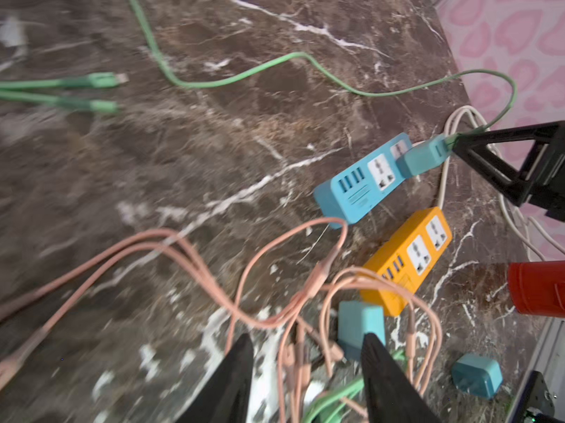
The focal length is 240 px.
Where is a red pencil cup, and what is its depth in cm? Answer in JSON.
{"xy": [552, 288], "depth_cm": 39.3}
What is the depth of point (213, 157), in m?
0.209
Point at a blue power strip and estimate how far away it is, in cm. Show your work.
Pixel: (354, 191)
Edge pixels: (357, 162), (381, 199)
Size in pixels = √((381 − 357)² + (199 − 162)²) = 44 px
Physical size ≈ 4.8 cm
Depth = focal length × physical size / size in pixels = 240 × 4.8 / 44 = 26.2 cm
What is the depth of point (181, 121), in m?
0.202
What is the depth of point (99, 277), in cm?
15.5
